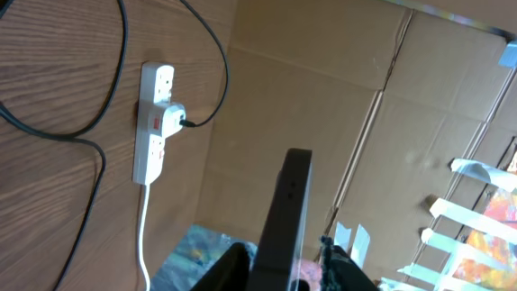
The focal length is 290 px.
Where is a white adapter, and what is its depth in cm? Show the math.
Location: (160, 113)
Edge pixels: (137, 122), (181, 126)
Size in pixels = sqrt((181 - 137)^2 + (126 - 122)^2) = 44 px
True size: about 6.8 cm
Depth = focal length * true size / size in pixels = 290 * 6.8 / 44 = 44.8 cm
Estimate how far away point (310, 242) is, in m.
0.989
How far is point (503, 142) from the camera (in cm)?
82.6
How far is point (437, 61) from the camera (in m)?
0.777
